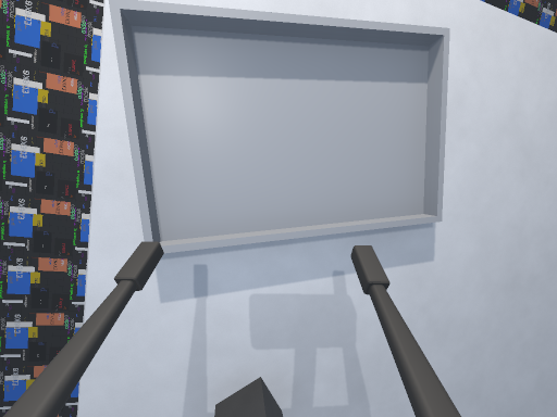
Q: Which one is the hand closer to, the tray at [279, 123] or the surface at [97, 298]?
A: The tray at [279, 123].
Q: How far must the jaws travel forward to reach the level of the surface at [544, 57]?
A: 20.2 centimeters.
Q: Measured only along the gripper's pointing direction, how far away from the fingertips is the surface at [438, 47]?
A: 15.7 centimeters.
